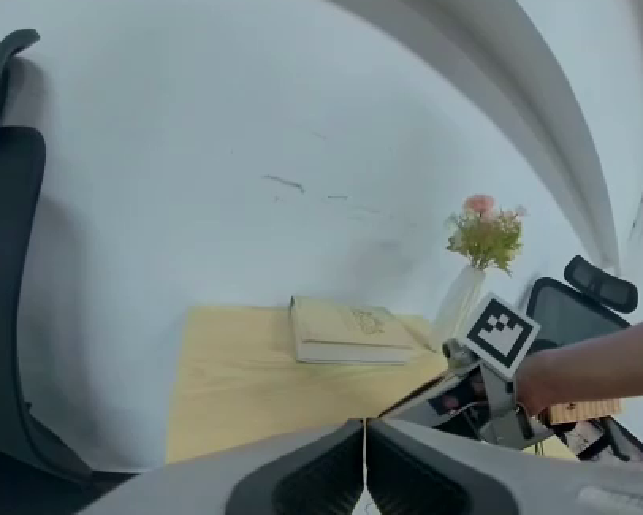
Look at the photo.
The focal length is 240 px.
Question: How much distance separates the camera from the book at <347, 331>?
A. 28.4 cm
B. 78.8 cm
C. 39.9 cm
D. 56.1 cm
Answer: C. 39.9 cm

Question: Taking depth into account, what's the distance between the surface at <482, 200> and the book at <347, 331>?
A. 34.1 cm
B. 9.8 cm
C. 18.3 cm
Answer: A. 34.1 cm

Question: does the surface at <254, 309> sit further than 77 cm away from the lens
A. No
B. Yes
Answer: A. No

Question: How far does the surface at <433, 389> lie from the point of view of this shot?
A. 12.8 cm
B. 32.2 cm
C. 20.3 cm
Answer: C. 20.3 cm

Question: Who is nearer to the camera, the surface at <482, 200> or the surface at <441, 106>?
A. the surface at <441, 106>
B. the surface at <482, 200>
Answer: B. the surface at <482, 200>

Question: Does the surface at <445, 414> appear deeper in the image than the surface at <379, 156>?
A. No
B. Yes
Answer: A. No

Question: What's the camera's distance to the surface at <380, 110>?
A. 84.1 cm
B. 160.9 cm
C. 43.9 cm
D. 308.0 cm
Answer: C. 43.9 cm

